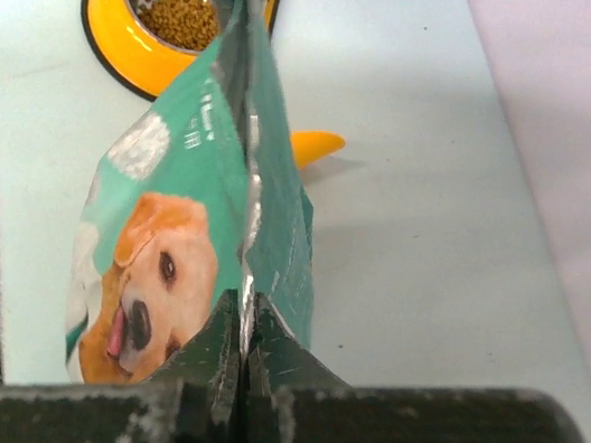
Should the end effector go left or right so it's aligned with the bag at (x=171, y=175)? Left!
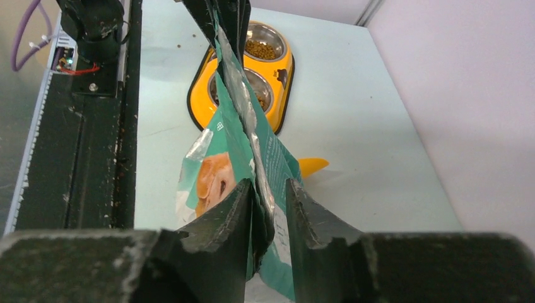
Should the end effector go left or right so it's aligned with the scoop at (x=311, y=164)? Right!
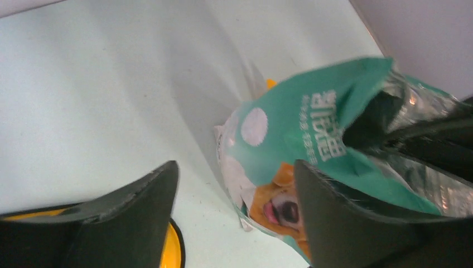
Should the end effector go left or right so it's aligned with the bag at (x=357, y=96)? Right!
